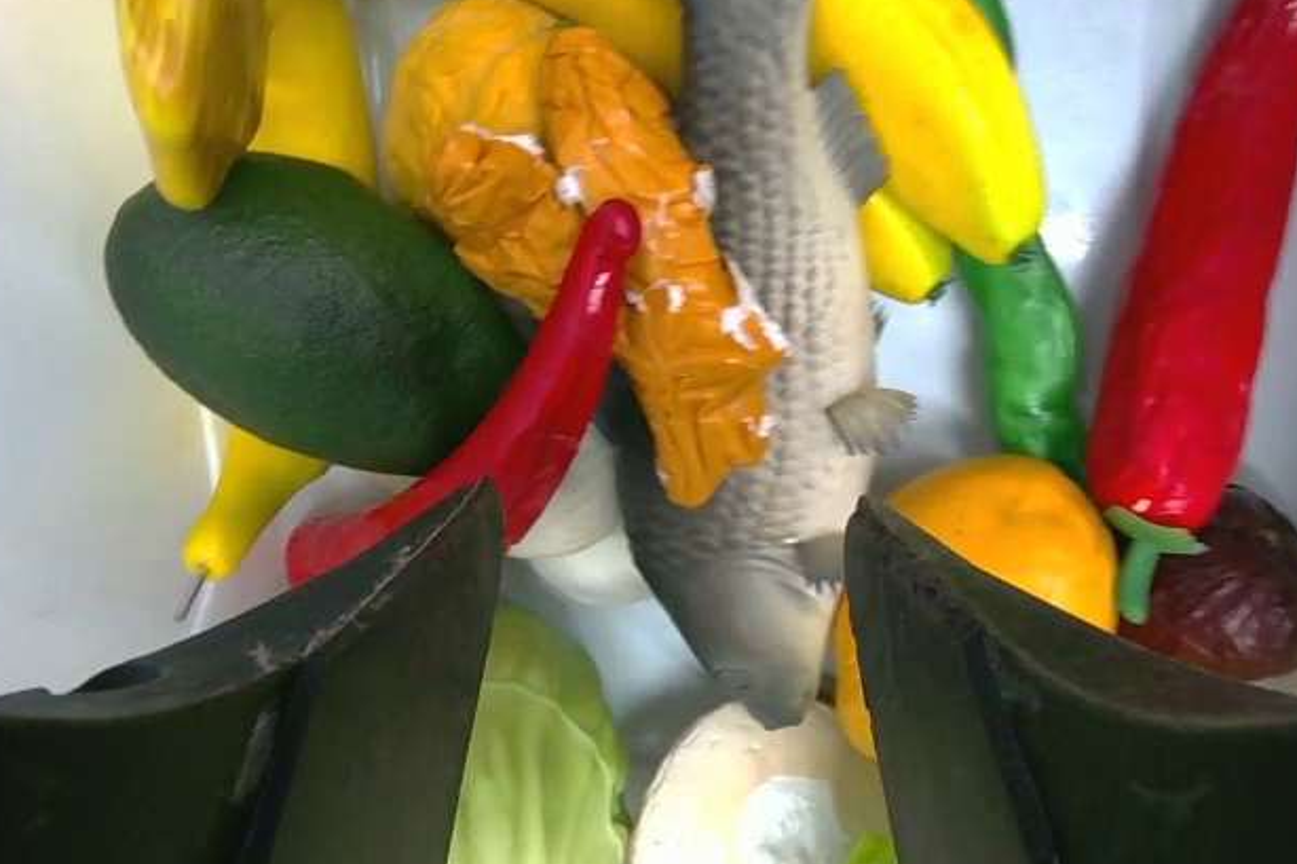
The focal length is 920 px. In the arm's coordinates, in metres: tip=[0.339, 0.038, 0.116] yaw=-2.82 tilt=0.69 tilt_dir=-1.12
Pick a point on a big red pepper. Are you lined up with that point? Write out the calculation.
Big red pepper: pixel (1179, 374)
Going straight down, the gripper lands at: (692, 458)
Offset right in the image ≈ 0.102 m
Offset up in the image ≈ 0.016 m
Image right, in the arm's axes = (cos(yaw), sin(yaw)) = (cos(-2.82), sin(-2.82)) = (-0.949, -0.316)
Image up, in the arm's axes = (-sin(yaw), cos(yaw)) = (0.316, -0.949)
Move = offset right × image right + offset up × image up = 0.102 × (-0.949, -0.316) + 0.016 × (0.316, -0.949) = (-0.092, -0.047) m
Target = tip + move = (0.339, 0.038) + (-0.092, -0.047) = (0.247, -0.009) m
Length of the move = √((-0.092)² + (-0.047)²) = 0.103 m
Lined up (within 0.02 m)? 0.103 ≥ 0.02, so no
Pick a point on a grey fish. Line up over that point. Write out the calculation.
Grey fish: pixel (744, 569)
Going straight down, the gripper lands at: (692, 458)
Offset right in the image ≈ 0.010 m
Offset up in the image ≈ -0.030 m
Image right, in the arm's axes = (cos(yaw), sin(yaw)) = (cos(-2.82), sin(-2.82)) = (-0.949, -0.316)
Image up, in the arm's axes = (-sin(yaw), cos(yaw)) = (0.316, -0.949)
Move = offset right × image right + offset up × image up = 0.010 × (-0.949, -0.316) + (-0.030) × (0.316, -0.949) = (-0.019, 0.025) m
Target = tip + move = (0.339, 0.038) + (-0.019, 0.025) = (0.320, 0.063) m
Length of the move = √((-0.019)² + 0.025²) = 0.031 m
Lined up before the move (within 0.02 m)? 0.031 ≥ 0.02, so no
